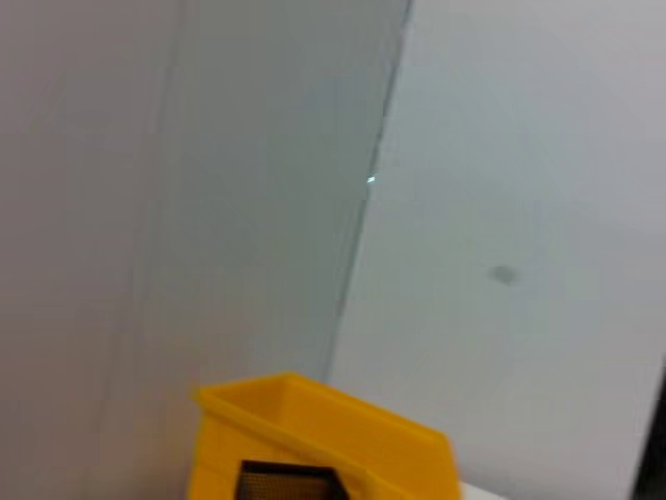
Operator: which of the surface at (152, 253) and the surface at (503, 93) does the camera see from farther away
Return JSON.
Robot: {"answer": "surface at (503, 93)"}
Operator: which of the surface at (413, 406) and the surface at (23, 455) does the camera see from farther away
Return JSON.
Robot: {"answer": "surface at (413, 406)"}
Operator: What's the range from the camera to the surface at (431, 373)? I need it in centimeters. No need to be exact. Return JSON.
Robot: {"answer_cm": 84}
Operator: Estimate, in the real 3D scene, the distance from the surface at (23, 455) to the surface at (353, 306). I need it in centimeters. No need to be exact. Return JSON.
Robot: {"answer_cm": 49}
